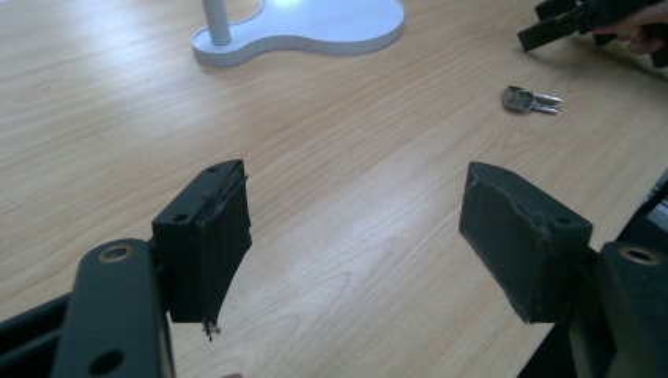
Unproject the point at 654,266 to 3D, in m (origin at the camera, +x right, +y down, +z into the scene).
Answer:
(0.060, 0.015, 0.063)

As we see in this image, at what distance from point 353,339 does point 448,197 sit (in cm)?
12.5

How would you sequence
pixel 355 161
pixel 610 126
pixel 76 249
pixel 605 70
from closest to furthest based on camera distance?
pixel 76 249 → pixel 355 161 → pixel 610 126 → pixel 605 70

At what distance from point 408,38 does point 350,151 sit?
0.200 metres

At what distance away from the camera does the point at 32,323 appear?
62 mm

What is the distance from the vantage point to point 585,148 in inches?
11.58

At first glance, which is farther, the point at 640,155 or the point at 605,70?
the point at 605,70

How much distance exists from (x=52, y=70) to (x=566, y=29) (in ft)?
1.657

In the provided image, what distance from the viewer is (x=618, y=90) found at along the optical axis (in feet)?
1.155

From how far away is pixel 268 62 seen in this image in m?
0.345

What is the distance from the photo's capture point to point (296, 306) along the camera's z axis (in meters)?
0.196

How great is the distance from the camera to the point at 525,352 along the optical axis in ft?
0.616

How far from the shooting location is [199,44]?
13.07 inches

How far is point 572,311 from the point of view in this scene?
0.074 meters

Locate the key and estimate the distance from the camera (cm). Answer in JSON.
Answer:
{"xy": [528, 101], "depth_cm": 31.7}

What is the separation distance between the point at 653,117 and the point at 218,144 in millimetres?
405

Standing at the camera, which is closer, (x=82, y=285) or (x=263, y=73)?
(x=82, y=285)

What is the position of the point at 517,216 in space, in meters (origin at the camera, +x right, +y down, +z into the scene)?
(0.044, 0.007, 0.081)
